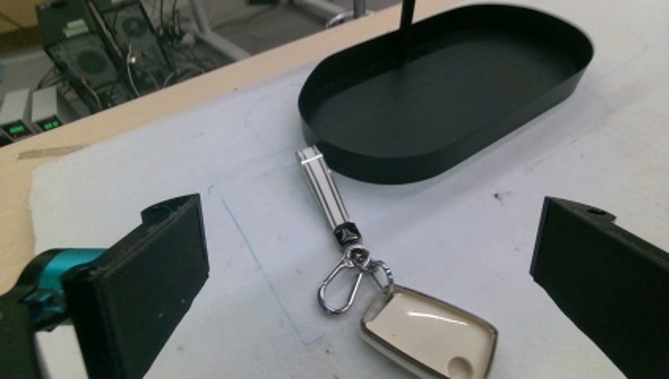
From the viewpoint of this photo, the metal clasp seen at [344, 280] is 21.6 centimeters away.
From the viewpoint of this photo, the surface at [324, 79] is 33.2 centimeters away.
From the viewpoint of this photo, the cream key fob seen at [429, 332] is 18.0 centimeters away.
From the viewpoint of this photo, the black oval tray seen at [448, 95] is 32.7 centimeters away.
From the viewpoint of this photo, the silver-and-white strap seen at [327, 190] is 24.4 centimeters away.
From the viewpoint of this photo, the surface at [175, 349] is 19.5 centimeters away.
